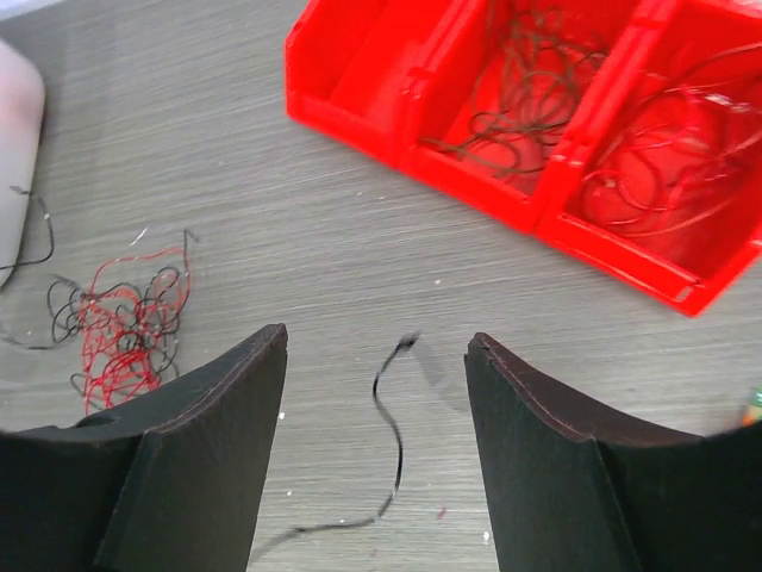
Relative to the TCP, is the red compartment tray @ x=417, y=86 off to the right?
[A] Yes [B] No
[A]
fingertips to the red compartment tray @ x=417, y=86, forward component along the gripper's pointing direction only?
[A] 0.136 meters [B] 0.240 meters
[B]
